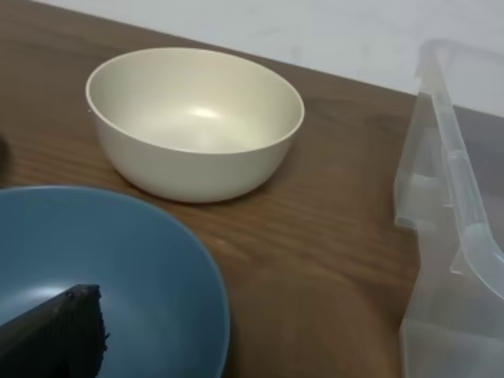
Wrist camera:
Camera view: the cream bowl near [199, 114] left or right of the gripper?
left

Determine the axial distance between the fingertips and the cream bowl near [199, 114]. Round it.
around 34 centimeters

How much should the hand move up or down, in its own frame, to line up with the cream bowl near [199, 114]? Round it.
down by 10 centimeters

